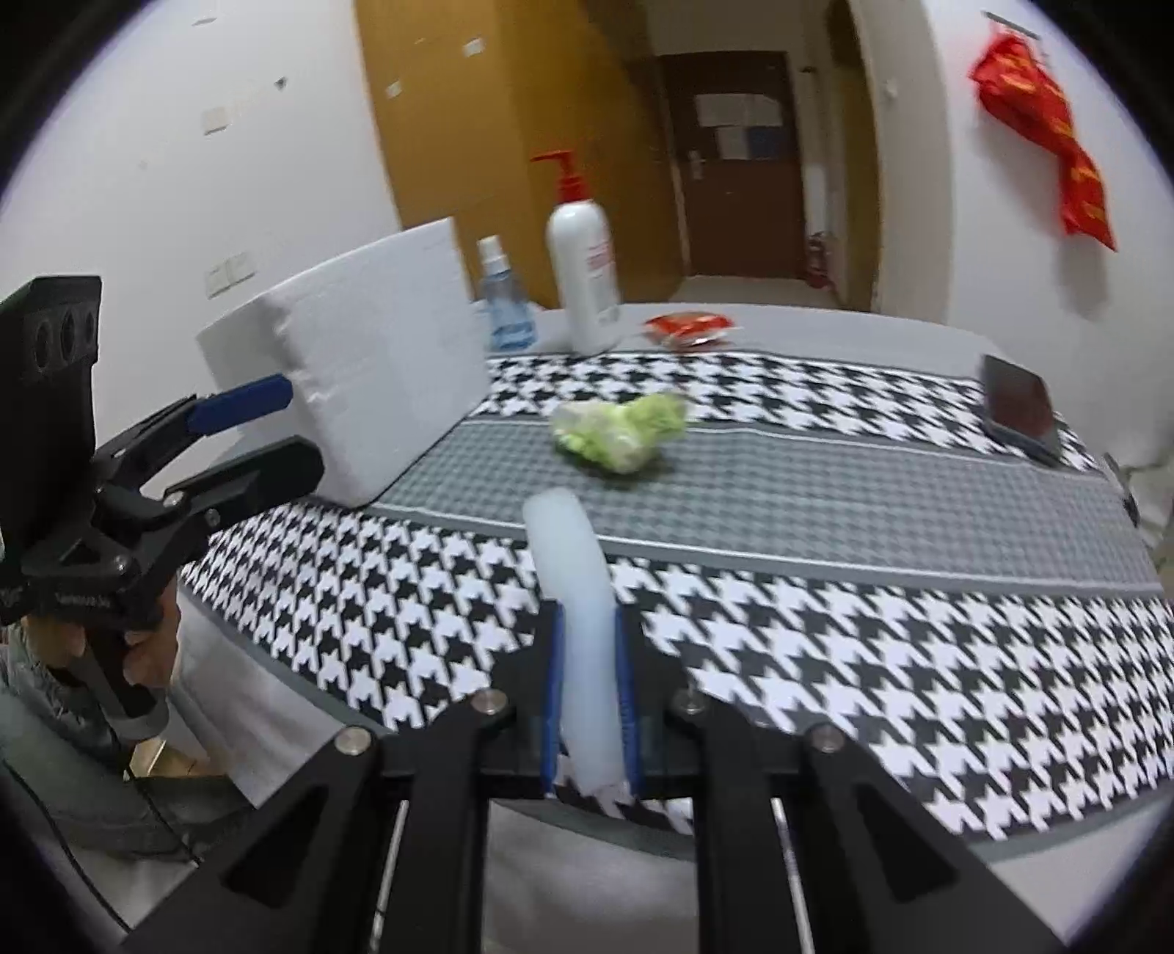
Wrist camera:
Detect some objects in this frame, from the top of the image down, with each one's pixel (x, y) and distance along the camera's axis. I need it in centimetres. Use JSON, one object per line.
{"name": "white pump bottle", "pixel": [580, 244], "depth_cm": 34.4}
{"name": "red fire extinguisher", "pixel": [817, 276], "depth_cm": 288.2}
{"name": "red snack packet", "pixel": [686, 329], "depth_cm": 37.4}
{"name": "white foam box", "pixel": [381, 344], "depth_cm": 26.6}

